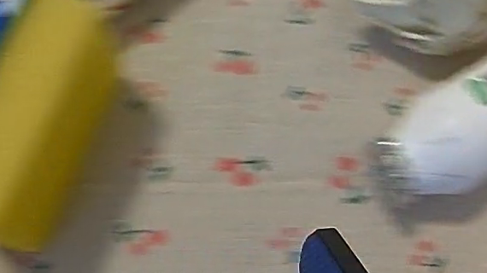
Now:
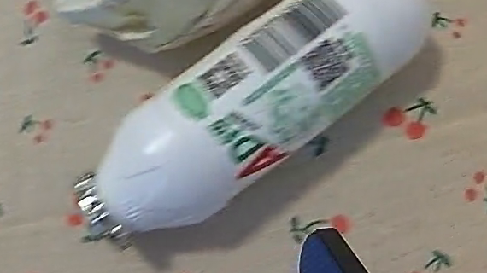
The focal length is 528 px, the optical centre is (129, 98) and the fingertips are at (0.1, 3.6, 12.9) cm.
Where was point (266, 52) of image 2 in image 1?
out of view
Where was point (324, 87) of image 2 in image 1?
out of view
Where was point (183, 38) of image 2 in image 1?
[451, 48]
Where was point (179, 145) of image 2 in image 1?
[471, 124]
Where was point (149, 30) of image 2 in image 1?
[431, 34]
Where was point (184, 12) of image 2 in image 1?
[462, 26]
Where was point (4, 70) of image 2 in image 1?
[272, 41]
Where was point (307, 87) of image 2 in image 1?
out of view
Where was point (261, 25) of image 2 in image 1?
out of view
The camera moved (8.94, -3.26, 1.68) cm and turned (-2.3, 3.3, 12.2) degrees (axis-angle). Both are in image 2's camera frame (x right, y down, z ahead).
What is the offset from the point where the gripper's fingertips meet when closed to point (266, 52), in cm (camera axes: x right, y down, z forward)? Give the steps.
Match in image 1: out of view, so can't triangulate
Depth by eye: about 13.6 cm
Right of the camera = (x - centre x) * depth / focal length = (266 - 129) * 13.6 / 528 = 3.5 cm
Down from the camera = (y - centre y) * depth / focal length = (52 - 98) * 13.6 / 528 = -1.2 cm
Offset = (right, down, depth) - fingertips = (3.5, -1.2, 13.6) - (0.1, 3.6, 12.9) = (3.4, -4.8, 0.7) cm
Between the fingers? no
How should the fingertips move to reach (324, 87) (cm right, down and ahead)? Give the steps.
Match in image 1: out of view, so can't triangulate
Depth by eye: about 13.4 cm
Right of the camera: about 5.2 cm
Down from the camera: about -0.3 cm
Offset = (right, down, depth) - fingertips = (5.2, -0.3, 13.4) - (0.1, 3.6, 12.9) = (5.1, -3.9, 0.5) cm
Between the fingers? no
